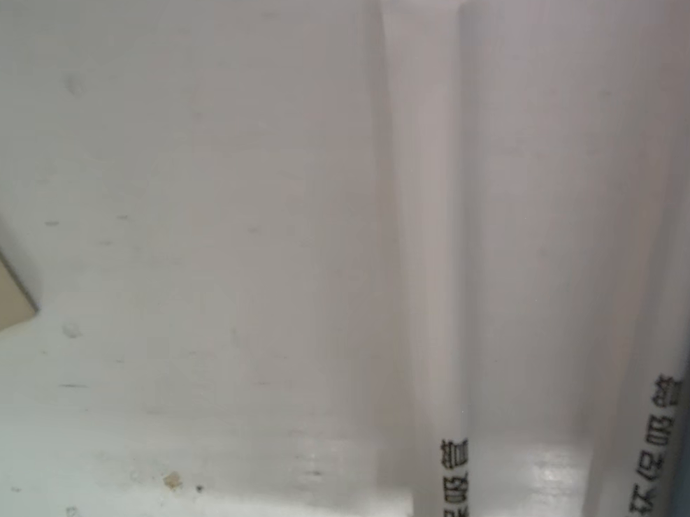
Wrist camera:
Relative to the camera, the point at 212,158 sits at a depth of 10 cm.
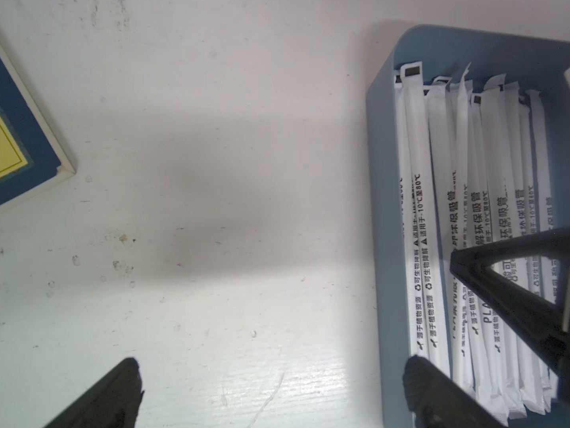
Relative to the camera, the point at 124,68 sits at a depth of 17 cm.
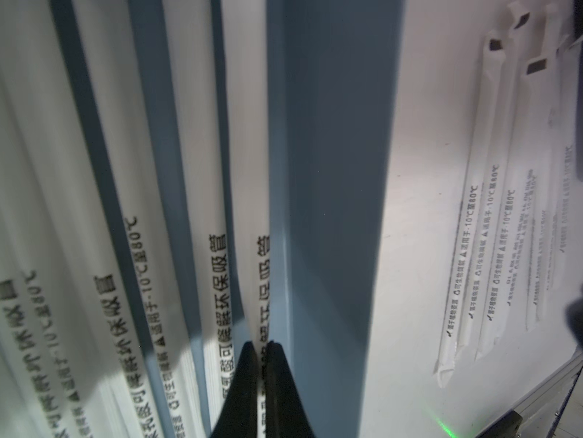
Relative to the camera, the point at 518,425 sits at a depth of 36 cm.
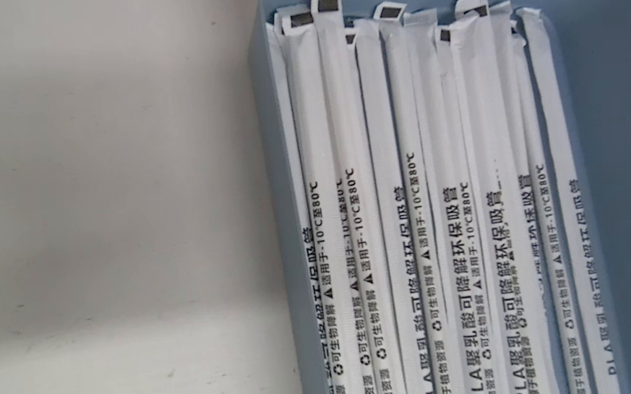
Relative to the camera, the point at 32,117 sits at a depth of 18 cm.
